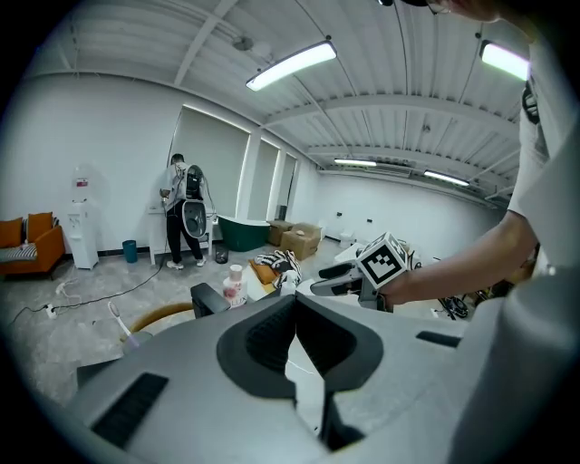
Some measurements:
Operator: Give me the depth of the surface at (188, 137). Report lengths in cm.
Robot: 174 cm.
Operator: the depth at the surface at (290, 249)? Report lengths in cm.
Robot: 277 cm.
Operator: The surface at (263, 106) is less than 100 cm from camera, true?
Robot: No.
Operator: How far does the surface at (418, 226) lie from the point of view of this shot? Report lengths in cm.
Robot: 328 cm.
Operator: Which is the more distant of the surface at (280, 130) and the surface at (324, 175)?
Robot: The surface at (324, 175).
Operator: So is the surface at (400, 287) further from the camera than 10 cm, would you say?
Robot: Yes.
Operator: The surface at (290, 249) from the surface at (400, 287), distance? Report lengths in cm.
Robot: 259 cm.
